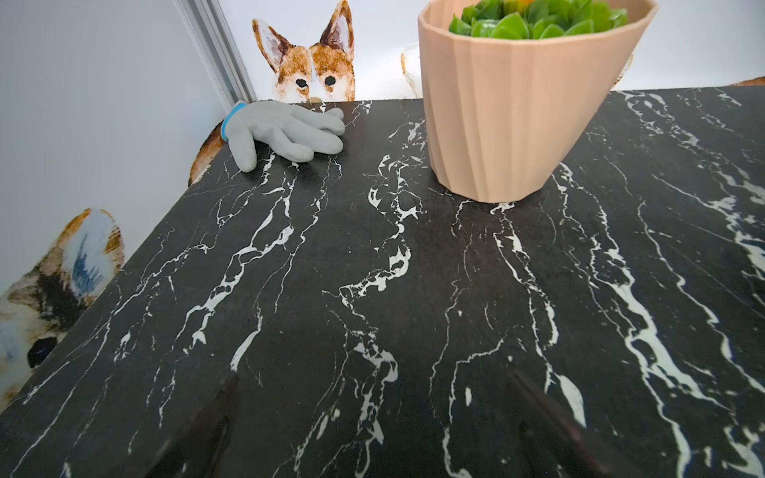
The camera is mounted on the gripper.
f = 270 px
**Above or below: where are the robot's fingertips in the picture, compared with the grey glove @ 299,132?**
Below

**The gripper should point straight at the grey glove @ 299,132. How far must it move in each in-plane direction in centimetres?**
Left: 8.4 centimeters, then up: 4.7 centimeters

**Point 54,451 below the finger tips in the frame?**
Yes

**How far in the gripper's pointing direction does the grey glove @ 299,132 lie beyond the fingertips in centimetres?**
25.5 centimeters

